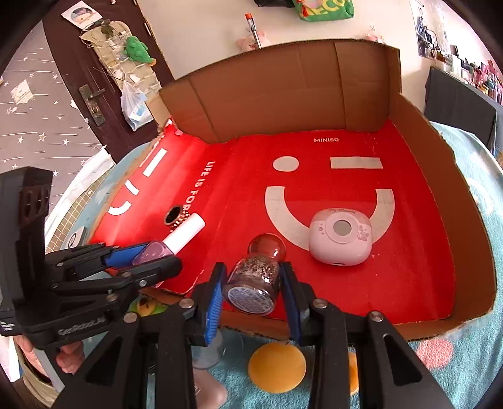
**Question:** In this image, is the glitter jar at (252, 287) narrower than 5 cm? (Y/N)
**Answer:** Y

